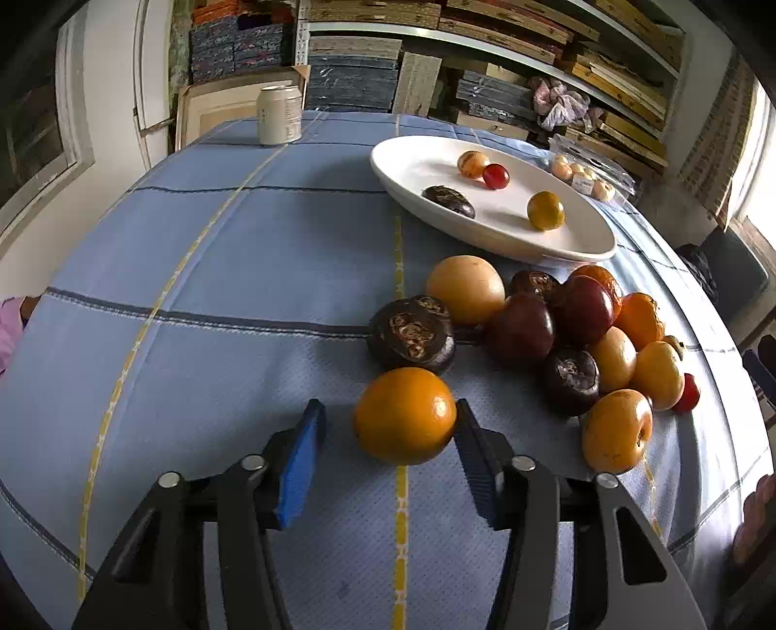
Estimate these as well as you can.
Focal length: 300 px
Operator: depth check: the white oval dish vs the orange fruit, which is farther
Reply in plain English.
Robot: The white oval dish is further.
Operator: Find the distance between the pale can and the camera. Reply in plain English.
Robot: It's roughly 0.299 meters from the lens.
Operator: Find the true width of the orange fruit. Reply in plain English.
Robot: About 0.036 meters.
